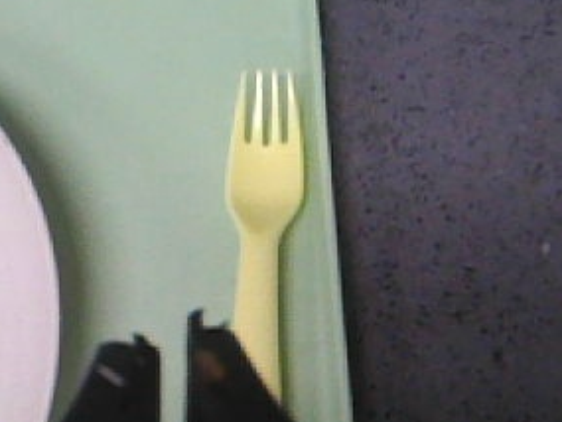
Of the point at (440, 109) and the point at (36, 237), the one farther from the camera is the point at (440, 109).
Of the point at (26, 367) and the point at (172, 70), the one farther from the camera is the point at (172, 70).
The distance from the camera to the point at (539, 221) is 321 millimeters.
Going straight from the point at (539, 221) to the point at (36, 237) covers 157 millimeters.
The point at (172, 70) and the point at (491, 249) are 120 millimeters apart.
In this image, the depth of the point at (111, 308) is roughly 307 millimeters.
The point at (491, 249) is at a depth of 318 millimeters.
